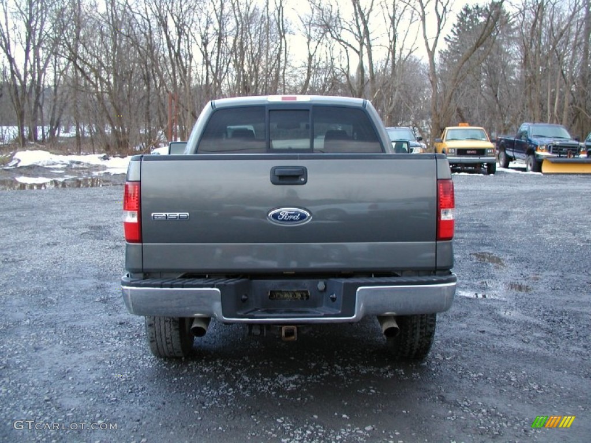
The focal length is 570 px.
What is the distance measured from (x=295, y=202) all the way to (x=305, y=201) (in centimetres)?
6

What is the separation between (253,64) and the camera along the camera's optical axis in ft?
111

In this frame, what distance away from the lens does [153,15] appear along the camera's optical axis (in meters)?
31.7

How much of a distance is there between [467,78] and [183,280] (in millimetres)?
47369

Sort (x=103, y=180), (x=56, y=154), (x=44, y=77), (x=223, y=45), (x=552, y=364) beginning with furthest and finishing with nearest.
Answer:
(x=44, y=77) > (x=223, y=45) > (x=56, y=154) > (x=103, y=180) > (x=552, y=364)

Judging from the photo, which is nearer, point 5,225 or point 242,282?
point 242,282

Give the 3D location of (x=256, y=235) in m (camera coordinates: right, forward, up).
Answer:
(-0.23, 3.40, -0.08)

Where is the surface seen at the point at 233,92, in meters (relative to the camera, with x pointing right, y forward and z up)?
(-3.86, 35.25, 8.03)

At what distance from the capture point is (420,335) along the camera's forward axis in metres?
3.90

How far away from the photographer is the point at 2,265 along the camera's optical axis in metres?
7.23

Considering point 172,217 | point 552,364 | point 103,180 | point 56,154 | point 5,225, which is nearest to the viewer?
point 172,217

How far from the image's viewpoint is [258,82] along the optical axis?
35.1 metres

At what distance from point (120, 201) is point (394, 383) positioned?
10.8 m

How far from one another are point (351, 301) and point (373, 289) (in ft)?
0.48

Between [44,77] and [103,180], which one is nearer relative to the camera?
[103,180]

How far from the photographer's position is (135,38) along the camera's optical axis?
3281cm

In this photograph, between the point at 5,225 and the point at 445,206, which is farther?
the point at 5,225

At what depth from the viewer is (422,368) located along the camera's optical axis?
13.3 ft

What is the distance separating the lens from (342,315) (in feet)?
11.1

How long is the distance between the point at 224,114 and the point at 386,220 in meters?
2.18

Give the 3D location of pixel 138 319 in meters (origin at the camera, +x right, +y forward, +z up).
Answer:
(-1.43, 5.13, -0.89)

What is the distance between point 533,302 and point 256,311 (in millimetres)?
3417

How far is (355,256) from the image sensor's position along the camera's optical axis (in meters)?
3.41
